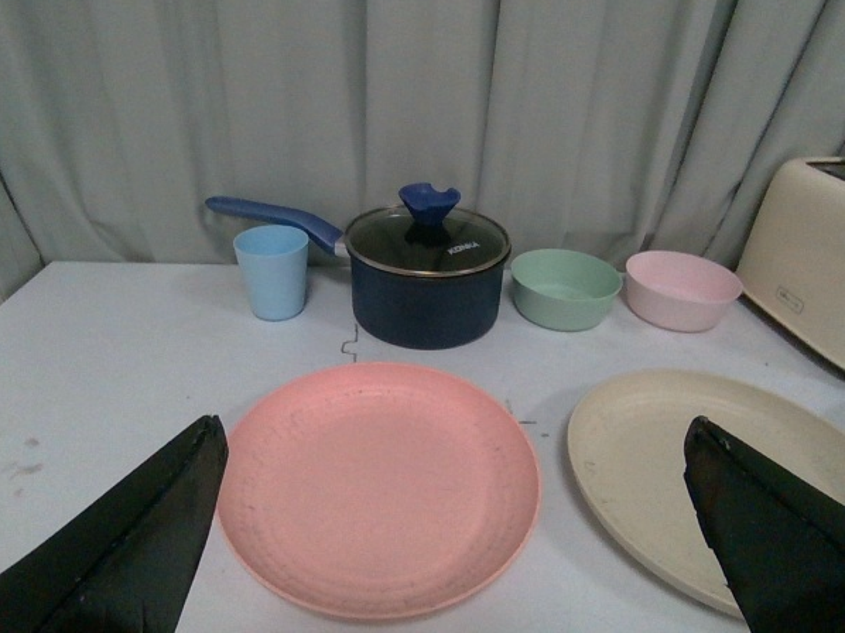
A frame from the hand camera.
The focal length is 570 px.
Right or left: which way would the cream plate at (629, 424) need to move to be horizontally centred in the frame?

Left.

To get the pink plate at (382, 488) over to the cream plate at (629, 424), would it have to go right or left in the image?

Right.

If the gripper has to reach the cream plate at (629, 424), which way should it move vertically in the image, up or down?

Down.

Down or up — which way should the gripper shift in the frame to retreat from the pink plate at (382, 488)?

Up.

